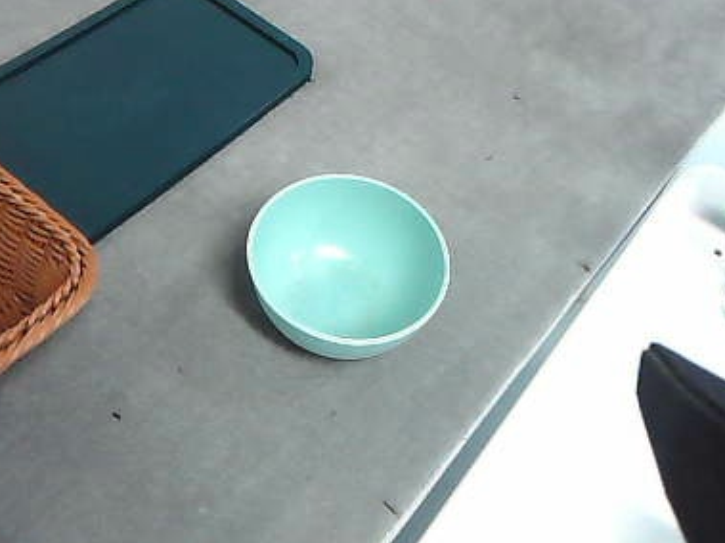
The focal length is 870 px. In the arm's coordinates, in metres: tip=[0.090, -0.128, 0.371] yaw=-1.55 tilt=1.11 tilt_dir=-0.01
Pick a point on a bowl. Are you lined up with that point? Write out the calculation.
Bowl: pixel (347, 257)
Spot straight below the gripper: below the image
Gap right in the image ≈ 0.041 m
Gap up in the image ≈ 0.281 m
Image right, in the arm's axes = (cos(yaw), sin(yaw)) = (cos(-1.55), sin(-1.55)) = (0.021, -1.000)
Image up, in the arm's axes = (-sin(yaw), cos(yaw)) = (1.000, 0.021)
Move = gap right × image right + gap up × image up = 0.041 × (0.021, -1.000) + 0.281 × (1.000, 0.021) = (0.282, -0.035) m
Goal = tip + move = (0.090, -0.128) + (0.282, -0.035) = (0.372, -0.163) m
Distance to move = √(0.282² + (-0.035)²) = 0.284 m
Lined up (within 0.02 m)? 0.284 ≥ 0.02, so no
